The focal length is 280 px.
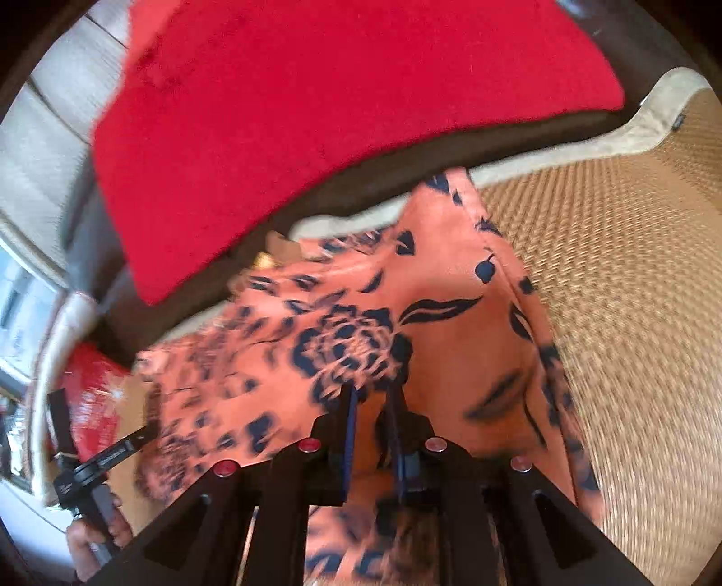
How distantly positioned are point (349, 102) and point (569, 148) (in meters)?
0.268

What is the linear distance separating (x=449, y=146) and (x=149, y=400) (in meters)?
0.500

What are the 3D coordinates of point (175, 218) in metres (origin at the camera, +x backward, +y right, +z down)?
(-0.349, -0.302, -0.154)

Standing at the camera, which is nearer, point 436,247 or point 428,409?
point 428,409

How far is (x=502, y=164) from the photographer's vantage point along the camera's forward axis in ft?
0.835

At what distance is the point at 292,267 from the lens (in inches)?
9.15

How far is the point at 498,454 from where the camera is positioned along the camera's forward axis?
0.312 ft

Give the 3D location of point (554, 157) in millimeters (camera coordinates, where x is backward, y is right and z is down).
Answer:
(-224, 217, -181)

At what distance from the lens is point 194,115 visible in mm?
269

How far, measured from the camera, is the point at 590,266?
6.25 inches

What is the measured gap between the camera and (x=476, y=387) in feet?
0.378

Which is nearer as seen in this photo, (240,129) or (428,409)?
(428,409)

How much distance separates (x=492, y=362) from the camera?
0.117 meters

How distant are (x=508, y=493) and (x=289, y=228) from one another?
358 millimetres

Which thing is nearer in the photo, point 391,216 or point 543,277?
point 543,277

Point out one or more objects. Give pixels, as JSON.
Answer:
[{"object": "mat", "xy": [632, 293]}]

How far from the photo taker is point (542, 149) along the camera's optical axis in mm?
238

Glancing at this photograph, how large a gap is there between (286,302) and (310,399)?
8.6cm
